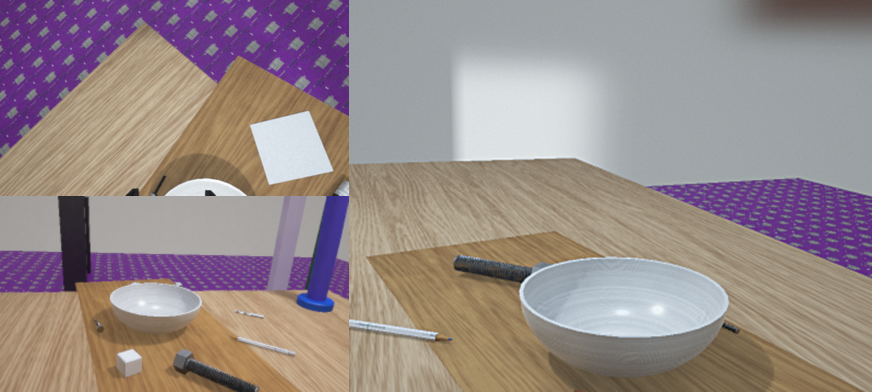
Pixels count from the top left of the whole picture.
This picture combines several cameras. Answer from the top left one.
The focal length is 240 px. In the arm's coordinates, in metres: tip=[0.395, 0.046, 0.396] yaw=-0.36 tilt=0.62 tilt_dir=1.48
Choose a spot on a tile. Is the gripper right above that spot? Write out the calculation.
Tile: at (290, 148)
Going straight down, the gripper lands at: (205, 177)
Error right in the image ≈ 0.145 m
Error up in the image ≈ 0.051 m
Image right, in the arm's axes = (cos(yaw), sin(yaw)) = (cos(-0.36), sin(-0.36)) = (0.936, -0.352)
Image up, in the arm's axes = (-sin(yaw), cos(yaw)) = (0.352, 0.936)
Move = error right * image right + error up * image up = 0.145 * (0.936, -0.352) + 0.051 * (0.352, 0.936) = (0.154, -0.003) m
Goal = tip + move = (0.395, 0.046) + (0.154, -0.003) = (0.549, 0.043) m
Length of the move = sqrt(0.154^2 + (-0.003)^2) = 0.154 m
Lined up (within 0.02 m)? 0.154 >= 0.02, so no
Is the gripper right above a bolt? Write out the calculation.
Bolt: at (158, 186)
Going straight down, the gripper lands at: (205, 177)
Error right in the image ≈ -0.082 m
Error up in the image ≈ -0.018 m
Image right, in the arm's axes = (cos(yaw), sin(yaw)) = (cos(-0.36), sin(-0.36)) = (0.936, -0.352)
Image up, in the arm's axes = (-sin(yaw), cos(yaw)) = (0.352, 0.936)
Move = error right * image right + error up * image up = -0.082 * (0.936, -0.352) + (-0.018) * (0.352, 0.936) = (-0.083, 0.012) m
Goal = tip + move = (0.395, 0.046) + (-0.083, 0.012) = (0.312, 0.058) m
Length of the move = sqrt((-0.083)^2 + 0.012^2) = 0.084 m
Lined up (within 0.02 m)? 0.084 >= 0.02, so no
